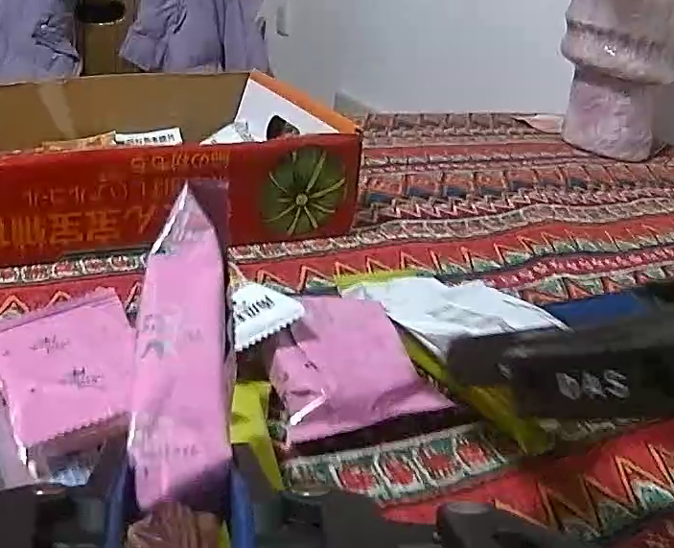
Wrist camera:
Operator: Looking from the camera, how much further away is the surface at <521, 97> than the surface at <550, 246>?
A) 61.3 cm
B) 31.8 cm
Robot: A
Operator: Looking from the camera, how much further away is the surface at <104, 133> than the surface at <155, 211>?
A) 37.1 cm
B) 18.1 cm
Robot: B
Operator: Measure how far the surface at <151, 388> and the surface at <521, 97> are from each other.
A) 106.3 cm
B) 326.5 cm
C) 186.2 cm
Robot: A
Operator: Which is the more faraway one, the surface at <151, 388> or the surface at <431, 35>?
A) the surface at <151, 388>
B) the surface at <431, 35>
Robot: B
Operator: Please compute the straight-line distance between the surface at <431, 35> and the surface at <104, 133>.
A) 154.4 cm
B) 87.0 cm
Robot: B
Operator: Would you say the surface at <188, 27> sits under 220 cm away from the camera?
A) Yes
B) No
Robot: A
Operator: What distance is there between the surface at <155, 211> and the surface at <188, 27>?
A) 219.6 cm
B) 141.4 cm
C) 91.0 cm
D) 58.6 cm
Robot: C
